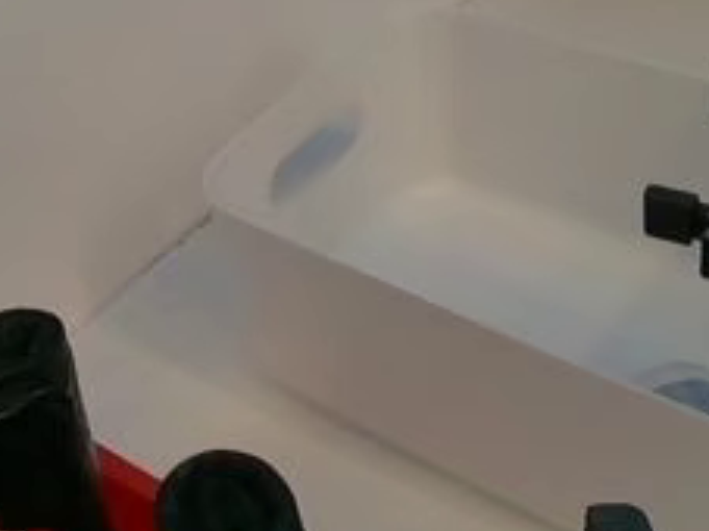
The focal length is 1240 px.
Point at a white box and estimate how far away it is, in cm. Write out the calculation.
Position in the image: (538, 273)
Endpoints: (463, 476), (665, 73)
Apparent size = √((665 - 463)² + (476 - 73)²) = 451 px
Real size ≈ 21.7 cm
Distance from the camera = focal length · real size / apparent size = 1240 · 21.7 / 451 = 59.7 cm
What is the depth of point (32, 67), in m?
0.562
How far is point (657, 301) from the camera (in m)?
0.617
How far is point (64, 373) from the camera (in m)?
0.417
